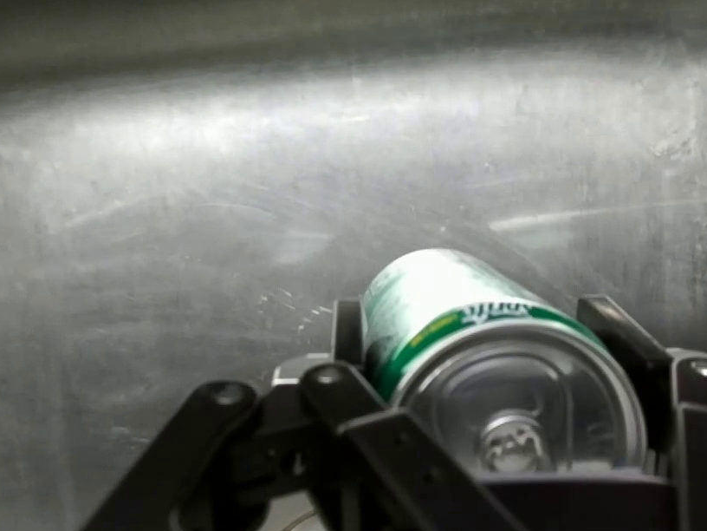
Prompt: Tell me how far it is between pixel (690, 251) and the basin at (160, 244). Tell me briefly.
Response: My estimate is 0.210 metres.

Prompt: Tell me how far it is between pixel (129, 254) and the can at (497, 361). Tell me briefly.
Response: My estimate is 0.181 metres.

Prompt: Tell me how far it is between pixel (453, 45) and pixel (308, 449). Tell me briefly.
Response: My estimate is 0.180 metres.

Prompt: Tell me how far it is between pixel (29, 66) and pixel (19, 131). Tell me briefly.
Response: My estimate is 0.026 metres.

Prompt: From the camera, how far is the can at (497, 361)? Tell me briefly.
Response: Looks like 0.131 metres.

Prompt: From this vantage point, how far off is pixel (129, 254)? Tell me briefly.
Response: Pixel (129, 254) sits about 0.262 metres away.

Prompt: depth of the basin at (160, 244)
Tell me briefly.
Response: Its depth is about 0.261 metres.

